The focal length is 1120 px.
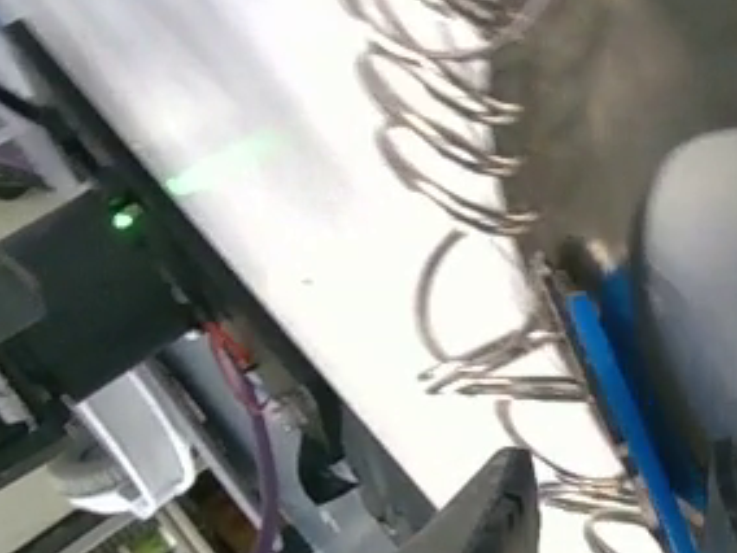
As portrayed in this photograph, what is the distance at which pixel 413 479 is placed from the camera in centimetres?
34.0

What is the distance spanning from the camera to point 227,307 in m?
0.416

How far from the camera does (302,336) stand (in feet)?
1.155

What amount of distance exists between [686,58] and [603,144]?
2.3 cm

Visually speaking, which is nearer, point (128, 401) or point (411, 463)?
point (411, 463)

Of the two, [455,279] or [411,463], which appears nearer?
[455,279]

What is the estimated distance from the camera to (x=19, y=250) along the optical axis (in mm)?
419

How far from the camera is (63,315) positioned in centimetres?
41.8

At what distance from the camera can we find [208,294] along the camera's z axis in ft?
1.394

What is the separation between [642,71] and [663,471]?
0.067m

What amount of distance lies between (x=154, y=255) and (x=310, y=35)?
249 mm

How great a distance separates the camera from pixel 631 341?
0.475 feet

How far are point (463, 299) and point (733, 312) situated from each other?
0.274 feet

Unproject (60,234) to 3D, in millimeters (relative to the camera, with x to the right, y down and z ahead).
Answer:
(-102, -14, 422)

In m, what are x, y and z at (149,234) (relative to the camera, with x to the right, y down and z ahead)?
(-0.074, -0.014, 0.424)

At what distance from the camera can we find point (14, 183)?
0.498 metres

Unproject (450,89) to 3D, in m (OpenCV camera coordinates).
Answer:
(0.011, -0.024, 0.149)

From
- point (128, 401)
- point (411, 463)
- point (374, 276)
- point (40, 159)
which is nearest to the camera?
point (374, 276)

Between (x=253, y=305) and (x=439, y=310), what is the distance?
0.197 metres

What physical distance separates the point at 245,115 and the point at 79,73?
0.173m

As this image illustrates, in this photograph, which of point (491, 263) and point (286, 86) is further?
point (286, 86)

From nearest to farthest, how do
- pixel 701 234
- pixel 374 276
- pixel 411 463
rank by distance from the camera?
pixel 701 234
pixel 374 276
pixel 411 463

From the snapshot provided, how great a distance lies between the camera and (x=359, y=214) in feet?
0.736
